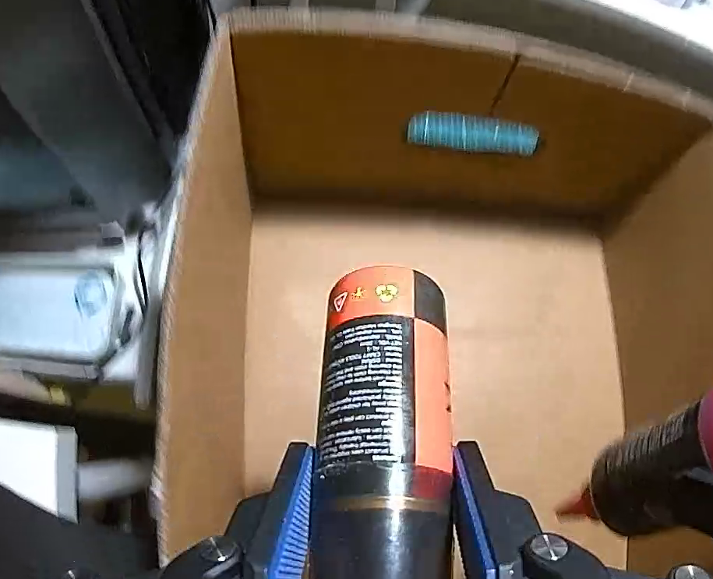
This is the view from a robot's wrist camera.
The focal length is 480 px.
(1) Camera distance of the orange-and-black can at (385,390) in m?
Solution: 0.106 m
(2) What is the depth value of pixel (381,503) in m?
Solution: 0.092 m
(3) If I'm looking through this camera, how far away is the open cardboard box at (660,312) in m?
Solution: 0.266 m
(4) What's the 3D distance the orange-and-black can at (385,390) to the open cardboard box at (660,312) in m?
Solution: 0.248 m
